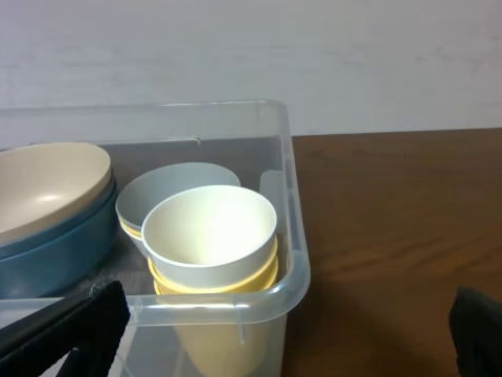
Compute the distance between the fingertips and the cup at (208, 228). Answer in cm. approx. 13.9 cm
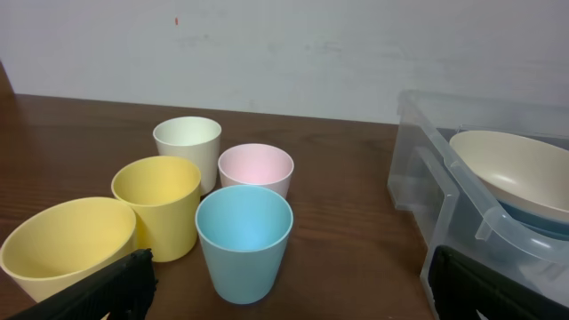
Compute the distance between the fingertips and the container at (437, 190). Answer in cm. approx. 23.1 cm
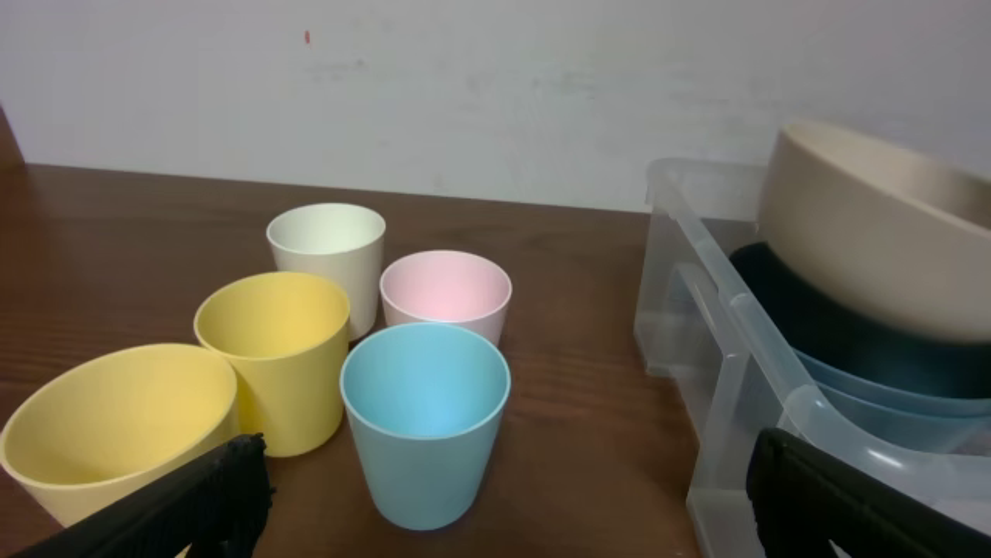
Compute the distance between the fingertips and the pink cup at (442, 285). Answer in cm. approx. 24.4 cm
